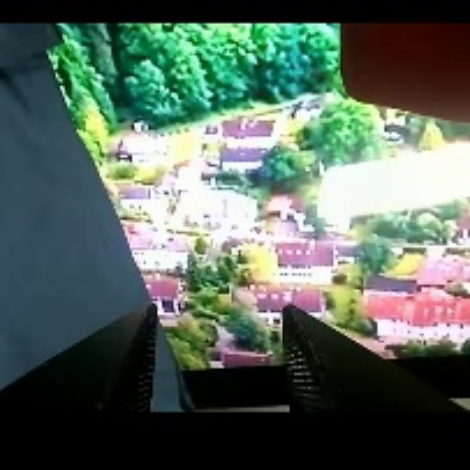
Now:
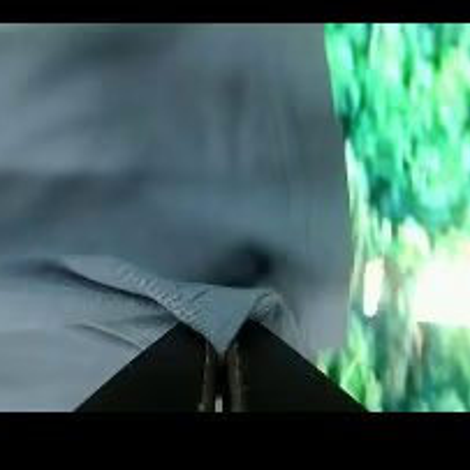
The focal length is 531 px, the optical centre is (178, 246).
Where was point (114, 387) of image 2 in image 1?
on the gripper
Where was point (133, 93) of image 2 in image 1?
out of view
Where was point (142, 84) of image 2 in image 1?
out of view
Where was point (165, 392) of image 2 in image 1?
on the gripper
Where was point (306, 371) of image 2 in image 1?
on the gripper
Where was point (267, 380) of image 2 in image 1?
on the gripper
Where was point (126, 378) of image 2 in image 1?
on the gripper
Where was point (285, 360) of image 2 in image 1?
on the gripper
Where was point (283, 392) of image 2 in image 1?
on the gripper
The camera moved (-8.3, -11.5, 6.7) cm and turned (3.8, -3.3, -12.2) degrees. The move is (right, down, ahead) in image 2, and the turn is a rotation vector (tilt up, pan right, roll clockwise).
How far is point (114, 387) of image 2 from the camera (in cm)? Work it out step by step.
In image 1: it moves with the camera, so can't triangulate
Depth ≈ 11.1 cm
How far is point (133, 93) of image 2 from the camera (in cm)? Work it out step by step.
In image 1: out of view, so can't triangulate
Depth ≈ 20.4 cm
